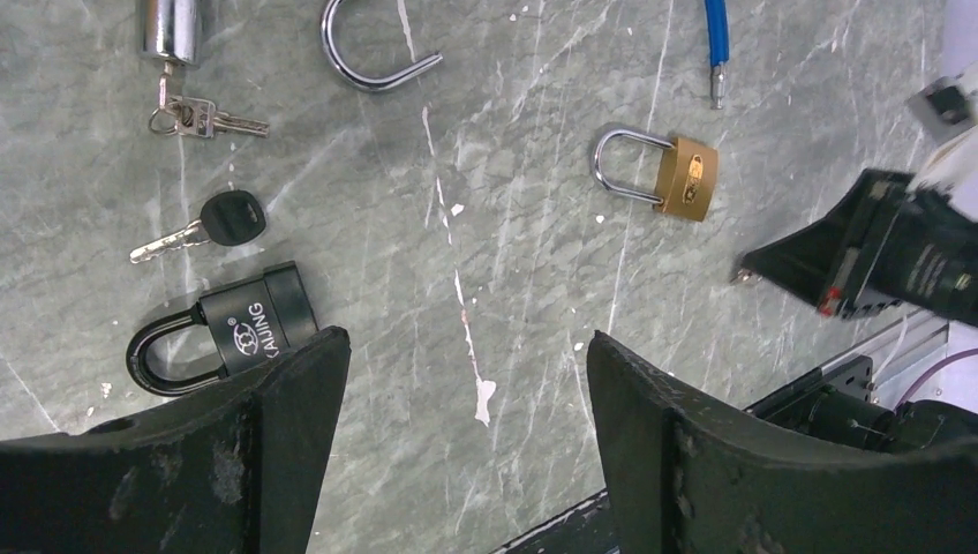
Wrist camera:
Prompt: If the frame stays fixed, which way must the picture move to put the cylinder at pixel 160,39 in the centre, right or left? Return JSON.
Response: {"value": "right"}

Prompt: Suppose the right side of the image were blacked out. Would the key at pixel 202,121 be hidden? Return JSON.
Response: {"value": "no"}

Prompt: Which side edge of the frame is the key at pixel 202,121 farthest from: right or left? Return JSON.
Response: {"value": "right"}

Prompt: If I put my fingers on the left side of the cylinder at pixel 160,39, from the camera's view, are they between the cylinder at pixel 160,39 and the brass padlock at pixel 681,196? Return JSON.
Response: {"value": "no"}

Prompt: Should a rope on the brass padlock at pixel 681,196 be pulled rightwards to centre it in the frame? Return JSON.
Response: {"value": "no"}

